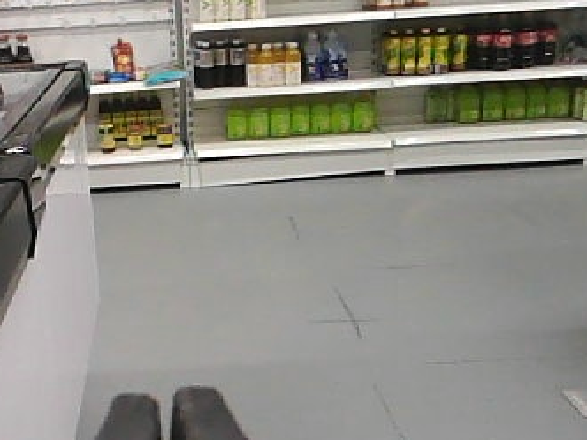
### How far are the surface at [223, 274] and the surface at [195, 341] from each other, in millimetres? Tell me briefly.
The distance from the surface at [223, 274] to the surface at [195, 341] is 536 millimetres.

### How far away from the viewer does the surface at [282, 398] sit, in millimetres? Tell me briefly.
The z-distance from the camera to the surface at [282, 398] is 2119 millimetres.

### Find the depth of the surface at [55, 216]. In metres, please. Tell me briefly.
Looking through the camera, the surface at [55, 216] is about 1.182 metres away.

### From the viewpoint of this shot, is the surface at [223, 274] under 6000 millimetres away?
Yes

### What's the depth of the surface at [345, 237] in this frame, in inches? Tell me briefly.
The depth of the surface at [345, 237] is 129.4 inches.

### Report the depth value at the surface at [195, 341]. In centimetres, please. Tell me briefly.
The surface at [195, 341] is at a depth of 241.4 centimetres.

